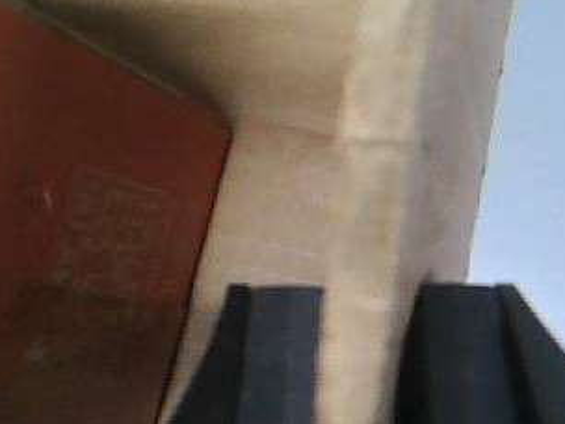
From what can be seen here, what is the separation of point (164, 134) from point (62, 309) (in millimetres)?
52

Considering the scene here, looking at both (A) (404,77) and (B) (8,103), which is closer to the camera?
(A) (404,77)

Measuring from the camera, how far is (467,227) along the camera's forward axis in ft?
0.548

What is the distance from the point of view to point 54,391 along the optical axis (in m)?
0.243

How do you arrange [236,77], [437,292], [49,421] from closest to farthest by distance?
1. [437,292]
2. [49,421]
3. [236,77]

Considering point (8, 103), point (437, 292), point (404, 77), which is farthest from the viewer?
point (8, 103)

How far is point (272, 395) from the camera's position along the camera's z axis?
0.093 metres

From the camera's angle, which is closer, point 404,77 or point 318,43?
point 404,77

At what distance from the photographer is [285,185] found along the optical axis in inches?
11.28

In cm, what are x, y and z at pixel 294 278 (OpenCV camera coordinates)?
(0.4, 2.0, 28.1)

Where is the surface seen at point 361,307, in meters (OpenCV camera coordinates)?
(0.007, 0.008, 0.081)

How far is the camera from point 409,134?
0.079m

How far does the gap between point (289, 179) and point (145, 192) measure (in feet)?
0.169

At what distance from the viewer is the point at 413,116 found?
0.079 m

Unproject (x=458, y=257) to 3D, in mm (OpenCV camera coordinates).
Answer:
(29, 8, 150)

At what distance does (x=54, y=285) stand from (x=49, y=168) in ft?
0.099

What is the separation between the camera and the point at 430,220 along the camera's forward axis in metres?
0.104

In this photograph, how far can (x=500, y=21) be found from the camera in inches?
6.80

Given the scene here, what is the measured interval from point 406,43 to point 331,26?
0.216 meters

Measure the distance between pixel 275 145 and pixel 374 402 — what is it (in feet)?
0.688

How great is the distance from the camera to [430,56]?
0.083 meters

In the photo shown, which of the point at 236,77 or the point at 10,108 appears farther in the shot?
the point at 236,77

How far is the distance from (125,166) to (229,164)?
5.2cm
